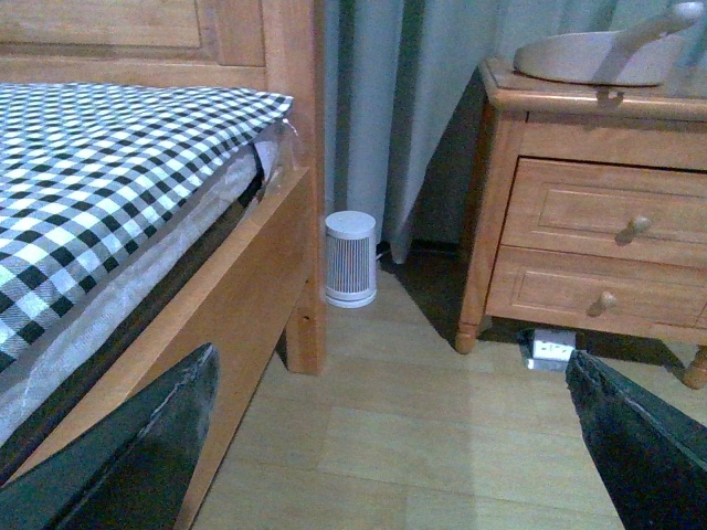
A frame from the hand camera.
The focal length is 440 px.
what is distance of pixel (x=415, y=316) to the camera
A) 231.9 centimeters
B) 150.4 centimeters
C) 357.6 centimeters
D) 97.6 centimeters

D

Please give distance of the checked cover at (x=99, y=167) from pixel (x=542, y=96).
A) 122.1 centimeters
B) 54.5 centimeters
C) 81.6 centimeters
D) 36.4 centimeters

B

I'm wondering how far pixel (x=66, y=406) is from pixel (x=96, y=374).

2.5 centimeters.

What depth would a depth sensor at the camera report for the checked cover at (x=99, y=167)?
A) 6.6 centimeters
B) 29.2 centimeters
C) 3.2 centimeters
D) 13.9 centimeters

B

